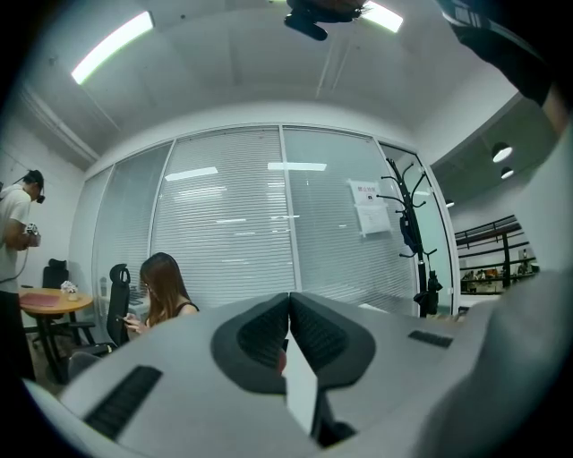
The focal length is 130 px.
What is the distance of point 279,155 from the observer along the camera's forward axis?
3.376 ft

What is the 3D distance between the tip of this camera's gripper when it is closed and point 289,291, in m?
0.775

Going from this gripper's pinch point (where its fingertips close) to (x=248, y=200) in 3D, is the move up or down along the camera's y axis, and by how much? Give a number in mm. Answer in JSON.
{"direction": "up", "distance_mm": 241}

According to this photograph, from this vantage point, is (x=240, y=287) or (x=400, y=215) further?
(x=400, y=215)

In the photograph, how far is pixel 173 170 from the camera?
90.9 cm

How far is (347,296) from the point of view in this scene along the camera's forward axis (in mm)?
829

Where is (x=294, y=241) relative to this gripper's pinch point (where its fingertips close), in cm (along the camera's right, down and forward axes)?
(3.1, 4.0, 75.6)

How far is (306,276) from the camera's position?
2.745 ft

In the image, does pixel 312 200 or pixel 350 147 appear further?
pixel 350 147

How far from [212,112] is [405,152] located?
2436 mm

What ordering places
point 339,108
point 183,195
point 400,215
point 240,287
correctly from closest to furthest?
point 240,287 → point 183,195 → point 400,215 → point 339,108

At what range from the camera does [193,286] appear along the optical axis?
2.425 feet

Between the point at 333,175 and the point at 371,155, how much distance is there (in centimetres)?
58.1

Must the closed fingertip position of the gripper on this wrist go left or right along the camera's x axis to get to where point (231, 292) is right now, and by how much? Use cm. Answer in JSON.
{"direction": "left", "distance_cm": 36.2}

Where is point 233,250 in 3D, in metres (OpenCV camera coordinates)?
(-0.350, 0.150, 0.822)

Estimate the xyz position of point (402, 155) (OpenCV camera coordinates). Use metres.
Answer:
(1.486, -0.944, 1.316)

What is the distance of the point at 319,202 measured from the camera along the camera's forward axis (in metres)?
0.961

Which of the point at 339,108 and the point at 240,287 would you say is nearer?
the point at 240,287

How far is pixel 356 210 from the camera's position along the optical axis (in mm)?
974

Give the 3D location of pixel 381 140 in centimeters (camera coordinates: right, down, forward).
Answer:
(110.1, -102.2, 123.5)

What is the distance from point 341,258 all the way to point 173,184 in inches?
56.06

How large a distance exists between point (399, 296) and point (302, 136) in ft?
5.393

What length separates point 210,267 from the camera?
2.561 ft

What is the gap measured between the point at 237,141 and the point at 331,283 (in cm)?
136.0

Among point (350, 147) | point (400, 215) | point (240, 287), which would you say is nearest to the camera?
point (240, 287)

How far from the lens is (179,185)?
88.3cm

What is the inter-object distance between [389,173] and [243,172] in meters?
1.377
